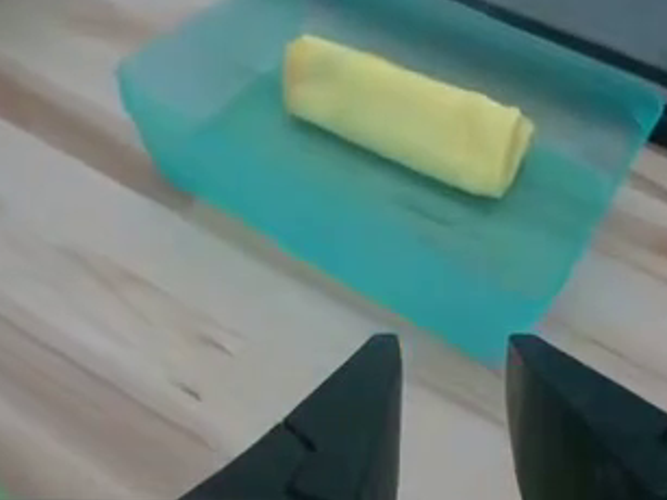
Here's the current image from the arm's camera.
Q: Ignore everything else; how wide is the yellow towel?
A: Maybe 2 inches.
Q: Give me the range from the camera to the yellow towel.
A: It's 16 inches away.
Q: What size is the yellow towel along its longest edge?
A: close to 6 inches
